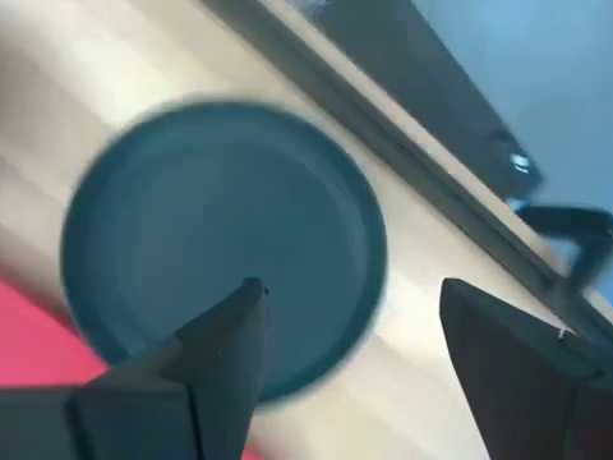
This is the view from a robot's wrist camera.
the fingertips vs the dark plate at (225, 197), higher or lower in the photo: lower
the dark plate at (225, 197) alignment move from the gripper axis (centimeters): left 8 / down 2
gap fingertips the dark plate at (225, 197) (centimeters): 19
